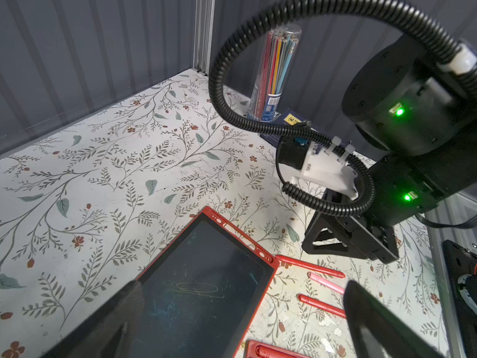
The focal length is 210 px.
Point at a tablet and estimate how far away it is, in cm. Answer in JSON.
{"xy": [206, 282], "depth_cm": 27.1}
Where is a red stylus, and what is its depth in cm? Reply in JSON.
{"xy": [310, 266], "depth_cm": 31.8}
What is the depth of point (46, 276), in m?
0.239
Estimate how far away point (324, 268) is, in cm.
32.0
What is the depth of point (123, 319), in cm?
8.0
